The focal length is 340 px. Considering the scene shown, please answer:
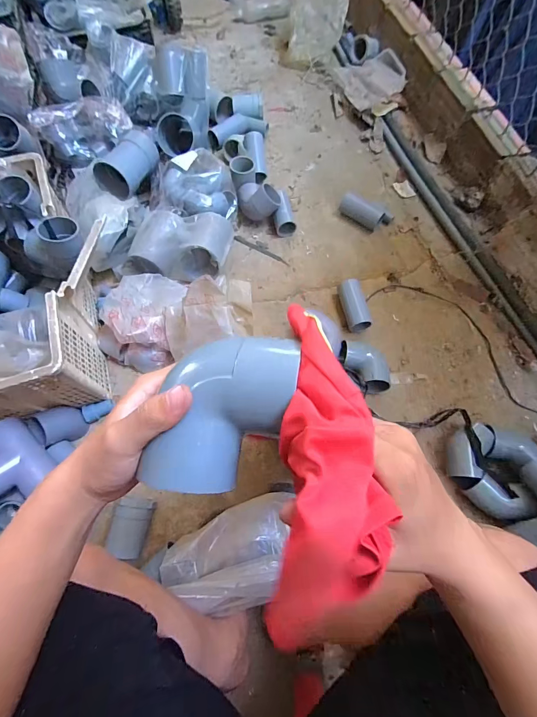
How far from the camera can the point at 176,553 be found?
575 millimetres

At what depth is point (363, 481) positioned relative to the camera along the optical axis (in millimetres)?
170

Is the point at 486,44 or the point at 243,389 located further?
the point at 486,44

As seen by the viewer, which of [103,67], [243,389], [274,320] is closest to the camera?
[243,389]

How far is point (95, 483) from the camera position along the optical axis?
0.217 m

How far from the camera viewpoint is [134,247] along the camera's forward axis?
30.99 inches

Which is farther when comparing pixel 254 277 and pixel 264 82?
pixel 264 82

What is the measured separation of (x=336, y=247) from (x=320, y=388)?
0.819 metres

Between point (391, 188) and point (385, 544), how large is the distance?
108.3 cm

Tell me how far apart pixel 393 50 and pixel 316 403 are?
4.956 feet

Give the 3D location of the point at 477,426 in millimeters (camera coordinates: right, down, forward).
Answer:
(436, 141, 699)

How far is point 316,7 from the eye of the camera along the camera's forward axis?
122.6 cm

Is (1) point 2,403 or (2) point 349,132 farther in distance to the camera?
(2) point 349,132

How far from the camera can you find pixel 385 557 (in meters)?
0.172

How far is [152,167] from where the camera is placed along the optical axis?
88.1cm

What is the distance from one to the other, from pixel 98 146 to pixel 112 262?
35.0 centimetres

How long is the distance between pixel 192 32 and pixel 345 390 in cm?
176.1

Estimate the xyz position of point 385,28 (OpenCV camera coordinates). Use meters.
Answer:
(0.411, -1.158, 1.178)

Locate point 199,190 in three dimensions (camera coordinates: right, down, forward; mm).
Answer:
(-177, -433, 864)

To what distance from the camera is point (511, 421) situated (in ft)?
2.435

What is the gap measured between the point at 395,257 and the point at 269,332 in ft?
1.342

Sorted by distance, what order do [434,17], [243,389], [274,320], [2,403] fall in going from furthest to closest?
[434,17], [274,320], [2,403], [243,389]

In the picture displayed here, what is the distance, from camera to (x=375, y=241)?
0.932m
